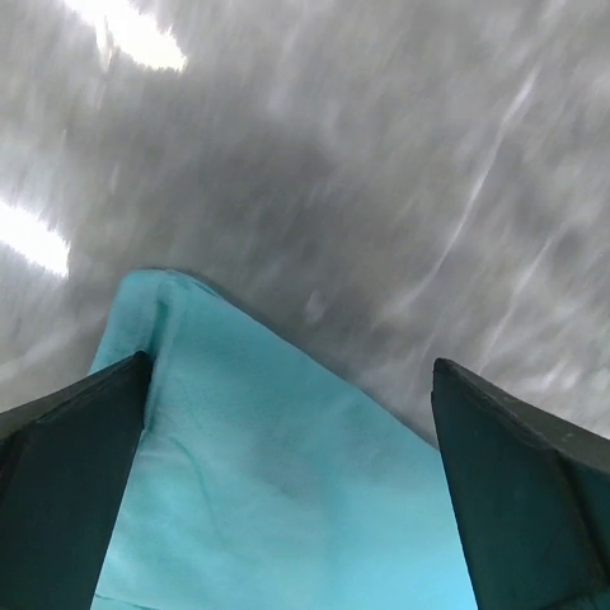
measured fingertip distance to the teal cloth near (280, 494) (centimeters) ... 5.2
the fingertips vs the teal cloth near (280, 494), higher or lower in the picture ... higher
